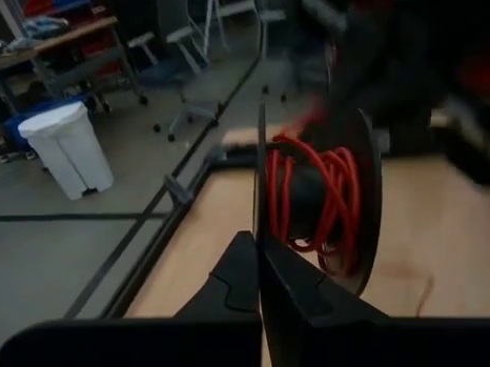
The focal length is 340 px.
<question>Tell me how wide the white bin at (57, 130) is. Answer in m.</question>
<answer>0.374 m.</answer>
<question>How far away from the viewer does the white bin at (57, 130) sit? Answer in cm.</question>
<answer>218.0 cm.</answer>
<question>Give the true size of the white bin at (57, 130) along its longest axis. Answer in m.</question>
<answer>0.611 m.</answer>
